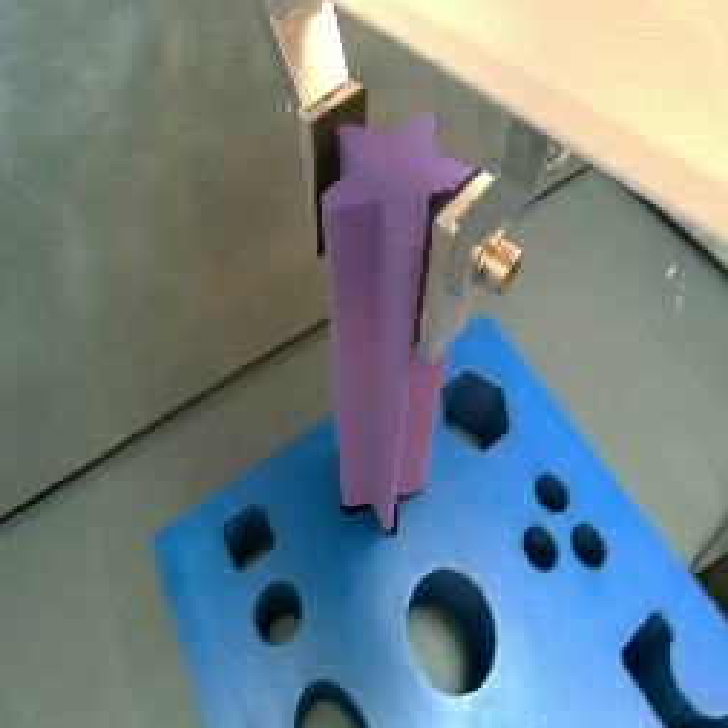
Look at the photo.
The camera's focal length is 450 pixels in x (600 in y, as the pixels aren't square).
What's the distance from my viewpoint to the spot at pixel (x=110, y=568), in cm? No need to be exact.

26 cm.

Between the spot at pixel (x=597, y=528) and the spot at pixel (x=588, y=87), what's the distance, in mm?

221 mm.

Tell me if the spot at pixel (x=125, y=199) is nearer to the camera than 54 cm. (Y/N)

Y.

